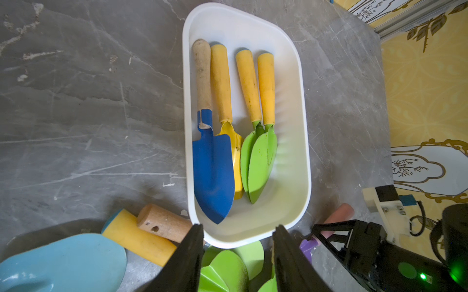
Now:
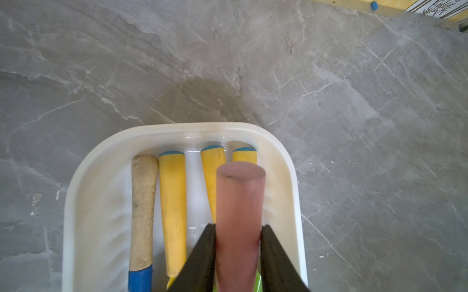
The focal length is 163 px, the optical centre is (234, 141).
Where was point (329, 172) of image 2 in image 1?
[306, 95]
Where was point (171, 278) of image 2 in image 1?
[225, 122]
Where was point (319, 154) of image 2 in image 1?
hidden
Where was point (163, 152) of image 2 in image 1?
[214, 43]
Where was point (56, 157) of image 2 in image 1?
[128, 31]
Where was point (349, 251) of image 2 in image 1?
[317, 147]
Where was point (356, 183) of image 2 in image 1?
[321, 106]
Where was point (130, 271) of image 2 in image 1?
[202, 109]
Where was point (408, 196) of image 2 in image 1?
[347, 121]
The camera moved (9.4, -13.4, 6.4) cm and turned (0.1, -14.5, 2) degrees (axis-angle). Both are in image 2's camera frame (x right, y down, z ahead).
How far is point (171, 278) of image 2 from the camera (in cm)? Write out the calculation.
Match in image 1: (225, 122)
Lens distortion: small, but non-square pixels can throw off triangulation
Depth ≈ 14.0 cm
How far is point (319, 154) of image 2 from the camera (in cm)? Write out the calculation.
Match in image 1: hidden, so can't triangulate
Depth ≈ 22.1 cm
